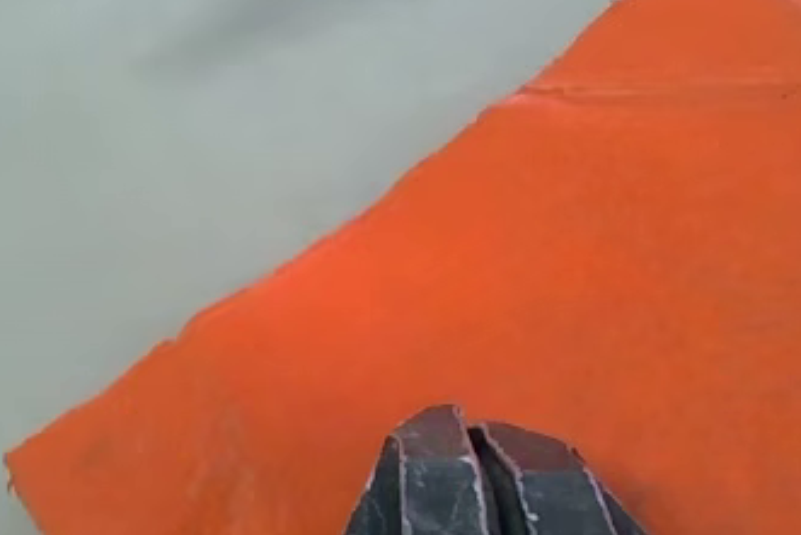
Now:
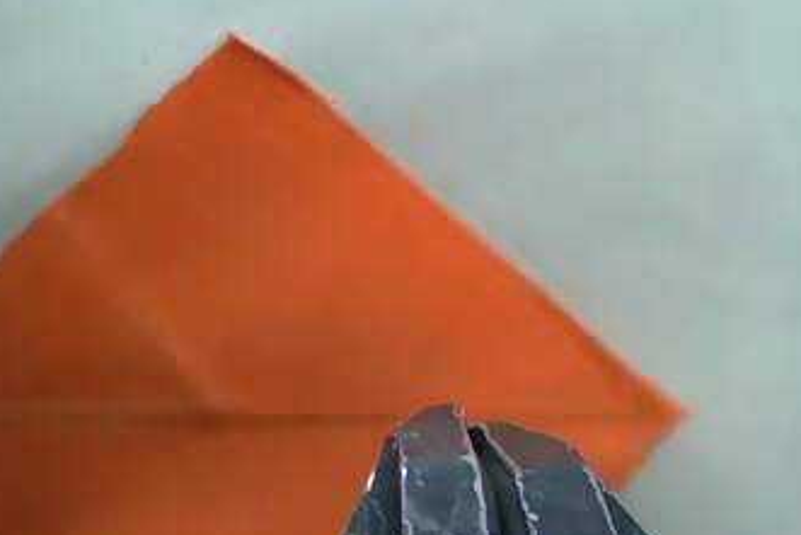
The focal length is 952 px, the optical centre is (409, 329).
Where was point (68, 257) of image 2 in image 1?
[611, 64]
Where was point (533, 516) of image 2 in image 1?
on the gripper
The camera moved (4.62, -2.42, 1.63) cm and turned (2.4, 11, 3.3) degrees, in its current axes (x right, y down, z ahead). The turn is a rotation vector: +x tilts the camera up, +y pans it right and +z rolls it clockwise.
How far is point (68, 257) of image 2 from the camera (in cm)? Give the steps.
Match in image 1: (611, 64)
Lens distortion: small
Corrected for the turn = (611, 64) rotated by (-2.4, -11, -3.3) degrees = (410, 106)
Disparity in x = 410 − 68 = 342 px
Pixels from centre = 410 − 409 = 1 px
Depth = (focal length × move right − pixels from centre × move ahead) / disparity = (952 × 4.62 − 1 × 1.63) / 342 = (4398.24 − 1.63) / 342 = 4396.61 / 342 = 12.9 cm
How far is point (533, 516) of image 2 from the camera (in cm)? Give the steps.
Match in image 1: it moves with the camera, so can't triangulate
Depth ≈ 7.2 cm
